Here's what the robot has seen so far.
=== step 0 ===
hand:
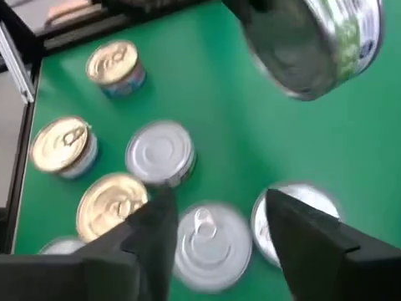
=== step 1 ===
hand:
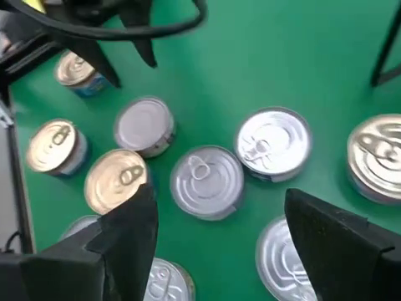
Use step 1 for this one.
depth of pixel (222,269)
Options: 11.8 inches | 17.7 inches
11.8 inches

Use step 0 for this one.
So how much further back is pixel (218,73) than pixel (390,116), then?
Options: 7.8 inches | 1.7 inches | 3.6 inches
3.6 inches

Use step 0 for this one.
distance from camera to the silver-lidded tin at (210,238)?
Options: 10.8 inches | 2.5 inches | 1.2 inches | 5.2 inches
10.8 inches

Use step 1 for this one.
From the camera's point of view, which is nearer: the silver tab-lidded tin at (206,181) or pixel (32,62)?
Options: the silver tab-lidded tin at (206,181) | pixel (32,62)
the silver tab-lidded tin at (206,181)

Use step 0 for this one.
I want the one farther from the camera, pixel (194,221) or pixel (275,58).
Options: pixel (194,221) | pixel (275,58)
pixel (194,221)

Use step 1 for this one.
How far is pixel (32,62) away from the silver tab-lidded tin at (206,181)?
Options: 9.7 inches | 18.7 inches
18.7 inches

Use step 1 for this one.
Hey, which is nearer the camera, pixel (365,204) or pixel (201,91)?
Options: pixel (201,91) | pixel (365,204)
pixel (365,204)

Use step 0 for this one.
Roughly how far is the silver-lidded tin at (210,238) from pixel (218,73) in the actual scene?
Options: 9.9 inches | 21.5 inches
9.9 inches

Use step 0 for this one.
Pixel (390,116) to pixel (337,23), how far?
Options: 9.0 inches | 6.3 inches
9.0 inches

